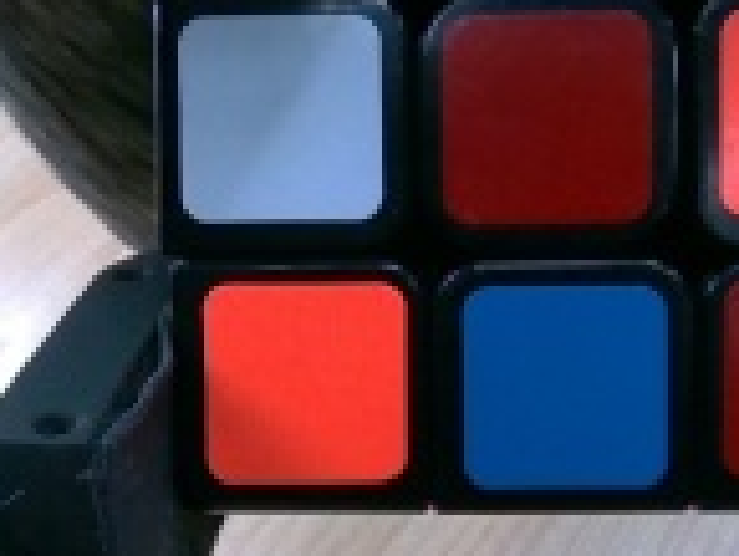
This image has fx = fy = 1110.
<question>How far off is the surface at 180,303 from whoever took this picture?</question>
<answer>8.7 cm</answer>
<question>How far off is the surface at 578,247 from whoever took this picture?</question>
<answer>8.4 cm</answer>
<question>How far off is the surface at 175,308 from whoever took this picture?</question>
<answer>8.7 cm</answer>
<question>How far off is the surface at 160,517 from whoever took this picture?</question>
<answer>8.4 cm</answer>
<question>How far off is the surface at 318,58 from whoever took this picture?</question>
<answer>8.4 cm</answer>
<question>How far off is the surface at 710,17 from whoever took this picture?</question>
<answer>8.0 cm</answer>
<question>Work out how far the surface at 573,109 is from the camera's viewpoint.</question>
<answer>8.2 cm</answer>
